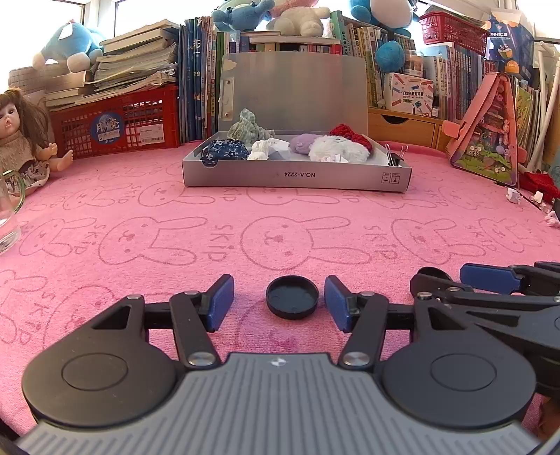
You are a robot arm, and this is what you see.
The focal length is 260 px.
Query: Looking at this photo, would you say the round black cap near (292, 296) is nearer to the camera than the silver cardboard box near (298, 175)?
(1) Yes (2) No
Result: 1
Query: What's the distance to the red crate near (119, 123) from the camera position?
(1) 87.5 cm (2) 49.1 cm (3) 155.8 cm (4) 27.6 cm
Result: 2
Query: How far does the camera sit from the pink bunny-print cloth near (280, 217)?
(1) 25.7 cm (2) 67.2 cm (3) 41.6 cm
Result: 1
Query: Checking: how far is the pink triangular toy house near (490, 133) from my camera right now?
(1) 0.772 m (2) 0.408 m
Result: 2
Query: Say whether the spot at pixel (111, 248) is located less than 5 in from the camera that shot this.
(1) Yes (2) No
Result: 2
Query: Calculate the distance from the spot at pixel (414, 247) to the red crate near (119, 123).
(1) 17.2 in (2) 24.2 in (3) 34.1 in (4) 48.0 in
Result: 2
